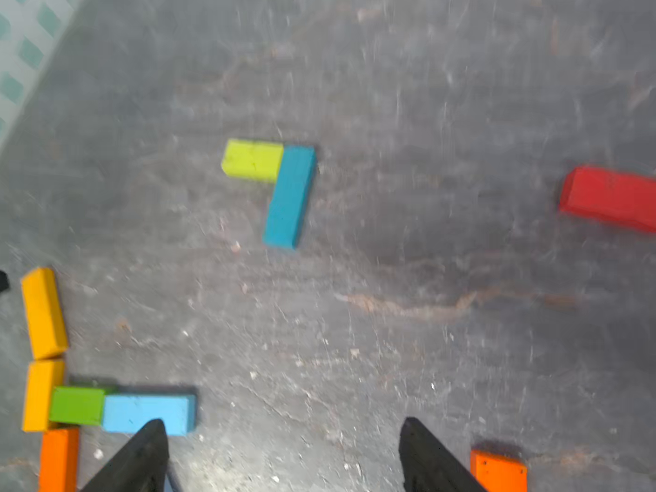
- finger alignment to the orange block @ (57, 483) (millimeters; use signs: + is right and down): [-206, 201]
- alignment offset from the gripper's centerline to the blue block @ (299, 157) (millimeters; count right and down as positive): [11, -43]
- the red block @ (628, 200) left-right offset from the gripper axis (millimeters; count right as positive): 240
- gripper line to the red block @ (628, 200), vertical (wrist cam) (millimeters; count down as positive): -29
